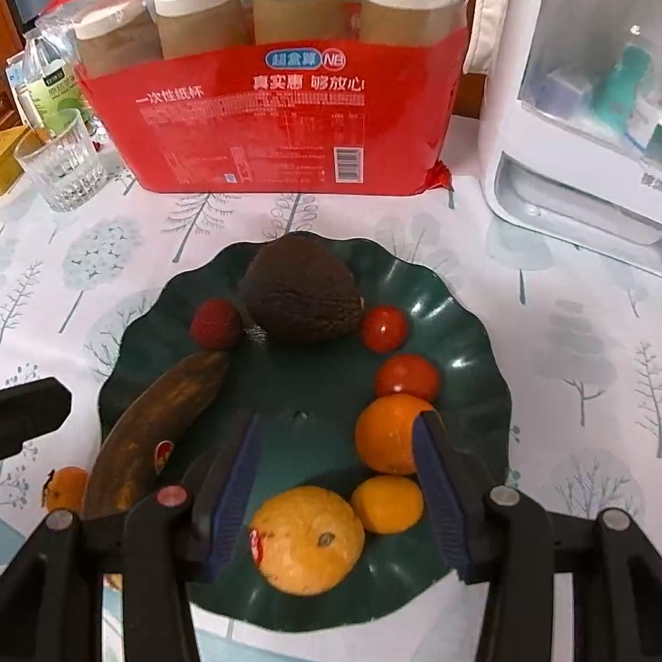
### Of the two, the dark avocado at 301,297 and the large yellow-orange citrus at 308,539, which is closest to the camera? Answer in a sentence.
In the depth comparison of the dark avocado at 301,297 and the large yellow-orange citrus at 308,539, the closer one is the large yellow-orange citrus.

### How wide is the dark avocado at 301,297 from the gripper's point of view? Answer in a sentence.
The width of the dark avocado at 301,297 is 2.4 inches.

### Which is the more distant of the red lychee at 216,324 and the small mandarin at 388,504? Answer in a sentence.
Comparing how far the red lychee at 216,324 and the small mandarin at 388,504 are from the camera, the farther is the red lychee.

### How far off is the orange at 393,432 from whoever took this picture? Answer in a sentence.
In this image, the depth of the orange at 393,432 is roughly 7.2 inches.

